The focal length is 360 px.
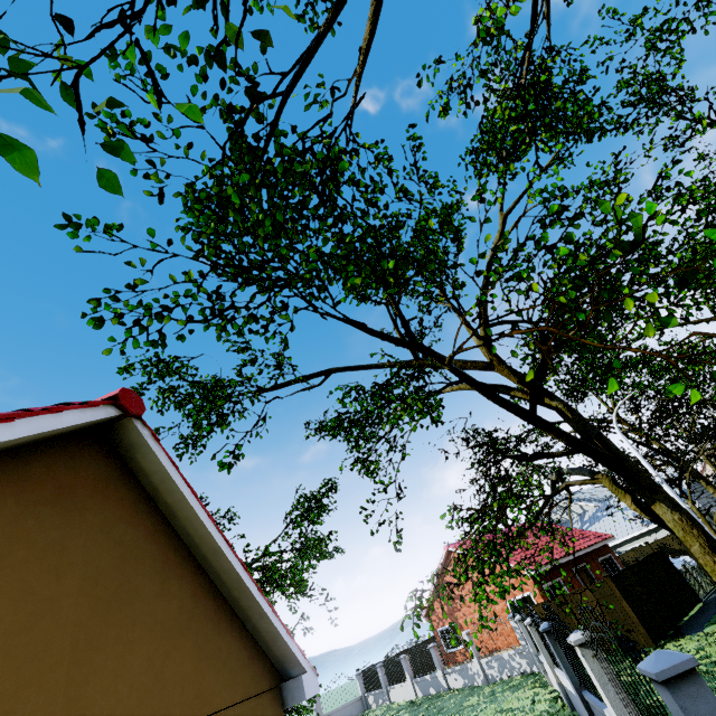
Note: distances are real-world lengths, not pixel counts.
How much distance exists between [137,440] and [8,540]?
128cm

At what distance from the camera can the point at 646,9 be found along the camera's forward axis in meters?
8.44

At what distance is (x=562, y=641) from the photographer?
9.20 m

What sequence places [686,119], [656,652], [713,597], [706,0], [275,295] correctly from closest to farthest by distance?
[656,652] < [275,295] < [706,0] < [686,119] < [713,597]

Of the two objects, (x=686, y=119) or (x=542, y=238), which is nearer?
(x=542, y=238)

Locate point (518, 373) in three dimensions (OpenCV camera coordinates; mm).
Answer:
(4159, 391, 9273)

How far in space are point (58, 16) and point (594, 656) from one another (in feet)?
32.9

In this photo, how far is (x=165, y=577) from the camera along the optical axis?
3.44 m

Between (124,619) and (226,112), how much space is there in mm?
5151

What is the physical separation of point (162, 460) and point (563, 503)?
4659 cm

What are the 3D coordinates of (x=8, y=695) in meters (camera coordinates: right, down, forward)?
(-1.97, 1.90, 2.02)

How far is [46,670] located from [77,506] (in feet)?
3.47

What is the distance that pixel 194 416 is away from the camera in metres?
7.13

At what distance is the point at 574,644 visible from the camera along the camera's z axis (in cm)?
642

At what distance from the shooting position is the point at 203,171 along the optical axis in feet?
19.2

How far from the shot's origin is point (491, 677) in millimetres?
18922

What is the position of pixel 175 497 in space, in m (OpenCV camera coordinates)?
(-1.92, 1.46, 3.76)

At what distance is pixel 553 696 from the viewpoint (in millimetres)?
13016

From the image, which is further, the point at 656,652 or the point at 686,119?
the point at 686,119

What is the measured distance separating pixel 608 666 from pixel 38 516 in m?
8.65

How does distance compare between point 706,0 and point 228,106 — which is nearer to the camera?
point 228,106

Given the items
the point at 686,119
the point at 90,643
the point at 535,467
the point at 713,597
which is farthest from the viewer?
the point at 713,597

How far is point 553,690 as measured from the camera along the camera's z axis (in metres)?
13.9
